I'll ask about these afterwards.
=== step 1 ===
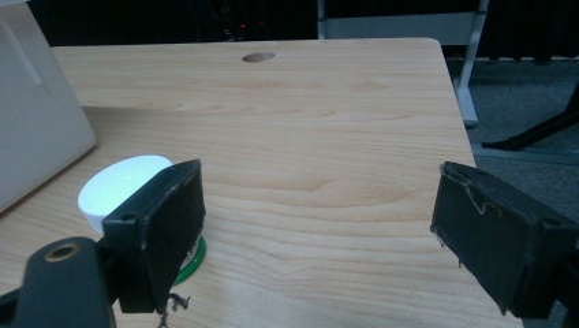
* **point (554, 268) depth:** 61 millimetres.
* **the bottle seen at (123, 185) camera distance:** 133 millimetres.
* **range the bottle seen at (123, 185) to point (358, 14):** 1561 millimetres.
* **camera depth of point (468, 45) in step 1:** 1360 millimetres.
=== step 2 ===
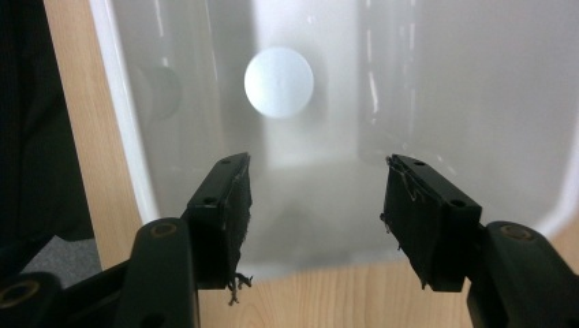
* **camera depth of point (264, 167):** 240 millimetres.
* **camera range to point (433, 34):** 210 millimetres.
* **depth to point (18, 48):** 233 millimetres.
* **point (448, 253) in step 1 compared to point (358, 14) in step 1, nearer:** Point (448, 253) in step 1.
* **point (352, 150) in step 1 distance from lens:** 228 millimetres.
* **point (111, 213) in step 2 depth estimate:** 242 millimetres.
